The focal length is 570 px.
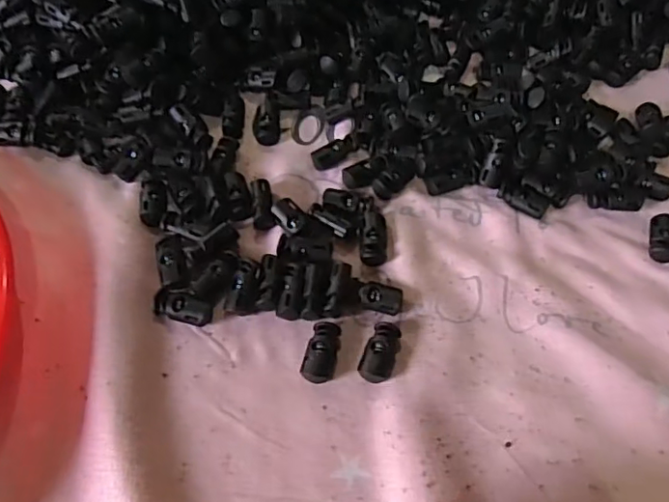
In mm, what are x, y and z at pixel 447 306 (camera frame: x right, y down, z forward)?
(56, 27, 280)

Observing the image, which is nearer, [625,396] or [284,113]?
[625,396]

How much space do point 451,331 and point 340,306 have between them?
0.180 ft

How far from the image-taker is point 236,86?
0.354 m

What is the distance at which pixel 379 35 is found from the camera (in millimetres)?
363

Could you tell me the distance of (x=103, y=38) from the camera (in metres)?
0.330

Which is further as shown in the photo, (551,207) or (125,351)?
(551,207)

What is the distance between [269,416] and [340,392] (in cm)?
3.3

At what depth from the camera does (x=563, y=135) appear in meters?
0.313

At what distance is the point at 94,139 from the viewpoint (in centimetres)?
33.0

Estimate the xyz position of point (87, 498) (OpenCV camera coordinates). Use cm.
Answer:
(-10.2, 10.2, 23.8)

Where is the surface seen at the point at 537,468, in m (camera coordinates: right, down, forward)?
(0.087, 0.093, 0.241)

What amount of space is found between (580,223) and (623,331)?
64 millimetres

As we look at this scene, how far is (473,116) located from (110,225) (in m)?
0.204

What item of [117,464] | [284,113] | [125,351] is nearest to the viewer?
[117,464]

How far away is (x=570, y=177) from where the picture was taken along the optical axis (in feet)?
1.003

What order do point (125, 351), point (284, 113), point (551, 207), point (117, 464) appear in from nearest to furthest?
1. point (117, 464)
2. point (125, 351)
3. point (551, 207)
4. point (284, 113)

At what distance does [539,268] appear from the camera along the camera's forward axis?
287 millimetres

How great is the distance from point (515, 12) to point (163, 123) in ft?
0.781

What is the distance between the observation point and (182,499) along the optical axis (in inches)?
9.27

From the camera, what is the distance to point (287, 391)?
261 millimetres

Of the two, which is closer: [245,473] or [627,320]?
[245,473]

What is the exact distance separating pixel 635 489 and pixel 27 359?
0.906ft
